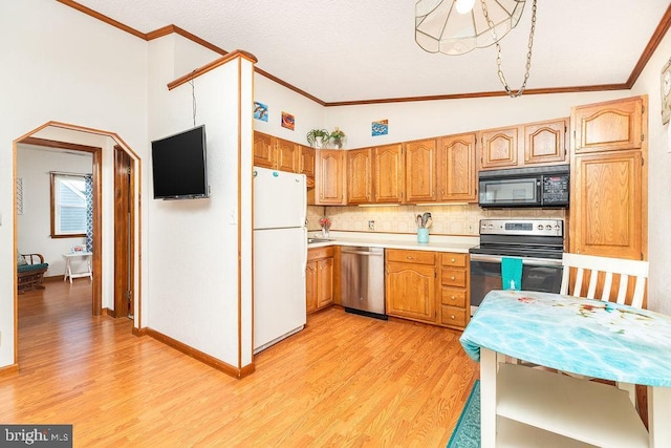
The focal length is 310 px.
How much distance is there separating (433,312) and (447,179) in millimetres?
1479

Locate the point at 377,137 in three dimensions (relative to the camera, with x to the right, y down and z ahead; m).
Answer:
(0.60, -1.21, 4.32)

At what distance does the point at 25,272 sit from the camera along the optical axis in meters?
4.70

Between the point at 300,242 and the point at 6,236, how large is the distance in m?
2.29

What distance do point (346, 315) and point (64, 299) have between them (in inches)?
160

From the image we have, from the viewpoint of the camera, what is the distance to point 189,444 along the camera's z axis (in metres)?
1.67

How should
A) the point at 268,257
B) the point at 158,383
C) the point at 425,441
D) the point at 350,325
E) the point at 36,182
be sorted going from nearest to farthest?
the point at 425,441
the point at 158,383
the point at 268,257
the point at 350,325
the point at 36,182

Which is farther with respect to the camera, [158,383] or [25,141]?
[25,141]

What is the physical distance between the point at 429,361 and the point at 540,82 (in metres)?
2.97

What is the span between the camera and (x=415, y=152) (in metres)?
3.71

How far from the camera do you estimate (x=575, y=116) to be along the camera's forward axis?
8.46 feet

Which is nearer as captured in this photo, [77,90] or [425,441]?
[425,441]

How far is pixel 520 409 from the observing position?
1214 mm

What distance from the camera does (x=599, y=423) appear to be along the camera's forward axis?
3.76ft

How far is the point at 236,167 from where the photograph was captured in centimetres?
232

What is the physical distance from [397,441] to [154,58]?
3772mm

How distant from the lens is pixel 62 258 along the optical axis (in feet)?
19.0

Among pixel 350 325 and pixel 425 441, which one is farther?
pixel 350 325

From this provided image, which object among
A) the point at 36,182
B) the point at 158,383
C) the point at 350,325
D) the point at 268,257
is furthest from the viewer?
the point at 36,182

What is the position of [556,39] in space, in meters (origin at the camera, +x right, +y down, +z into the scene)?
(1.75, -1.47, 2.45)

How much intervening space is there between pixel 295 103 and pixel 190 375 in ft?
11.1

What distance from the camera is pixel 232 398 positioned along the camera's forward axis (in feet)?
6.88

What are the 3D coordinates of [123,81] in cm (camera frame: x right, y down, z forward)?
(-202, -136, 293)
